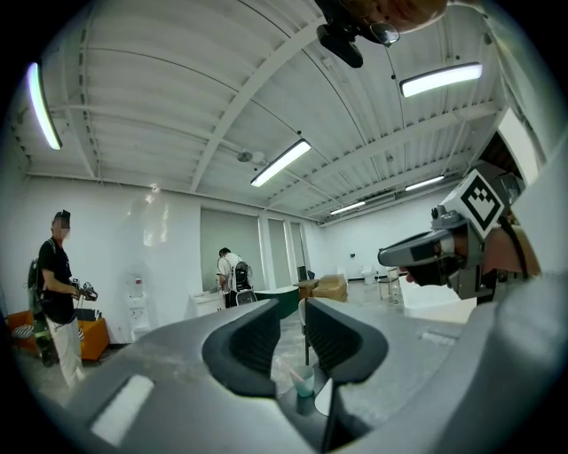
So how far away from us is point (395, 172) in this picture?

2.58 m

which one is more distant point (311, 207) or point (200, 121)

point (311, 207)

From where this photo was taken, how far away is point (195, 261)?

2.14 m

What's the distance to point (361, 211) from the camera position?

4.14 m

Any idea how far point (190, 261) is from point (354, 136)?

3.41 m

Camera distance of point (190, 261)?

2.07 m

